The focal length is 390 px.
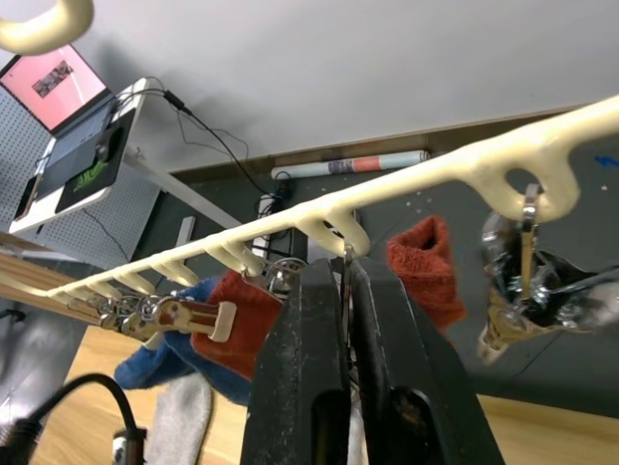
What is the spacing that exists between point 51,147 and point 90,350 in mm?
960

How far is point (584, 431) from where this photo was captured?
10.68 inches

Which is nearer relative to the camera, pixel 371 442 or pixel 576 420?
pixel 371 442

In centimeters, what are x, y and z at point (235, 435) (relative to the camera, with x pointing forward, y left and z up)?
(40.1, 7.7, -21.1)

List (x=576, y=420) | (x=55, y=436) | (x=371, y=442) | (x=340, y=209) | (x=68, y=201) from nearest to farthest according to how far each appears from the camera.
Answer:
(x=371, y=442)
(x=340, y=209)
(x=576, y=420)
(x=55, y=436)
(x=68, y=201)

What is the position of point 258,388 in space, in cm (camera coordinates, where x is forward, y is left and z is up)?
(6.2, 0.8, -2.5)

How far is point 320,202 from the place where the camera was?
10.2 centimetres

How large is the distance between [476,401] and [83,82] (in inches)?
52.16

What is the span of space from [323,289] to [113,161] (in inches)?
40.07

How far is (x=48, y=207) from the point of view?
106.9 cm

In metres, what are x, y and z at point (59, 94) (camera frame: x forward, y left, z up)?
(1.153, 0.759, 0.420)

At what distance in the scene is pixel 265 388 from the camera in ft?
0.20

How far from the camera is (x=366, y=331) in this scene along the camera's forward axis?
0.07 m

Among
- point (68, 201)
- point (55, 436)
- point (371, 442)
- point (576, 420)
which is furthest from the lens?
point (68, 201)

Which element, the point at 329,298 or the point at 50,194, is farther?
the point at 50,194

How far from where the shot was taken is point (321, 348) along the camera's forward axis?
0.210 feet

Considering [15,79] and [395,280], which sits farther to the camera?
[15,79]

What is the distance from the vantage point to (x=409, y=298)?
2.96 inches

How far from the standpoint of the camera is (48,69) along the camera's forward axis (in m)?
1.11

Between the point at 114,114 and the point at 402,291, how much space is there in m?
1.21

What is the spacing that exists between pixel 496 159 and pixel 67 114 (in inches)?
55.76

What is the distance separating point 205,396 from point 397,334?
0.43 meters

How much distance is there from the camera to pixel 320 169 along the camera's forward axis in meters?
1.38
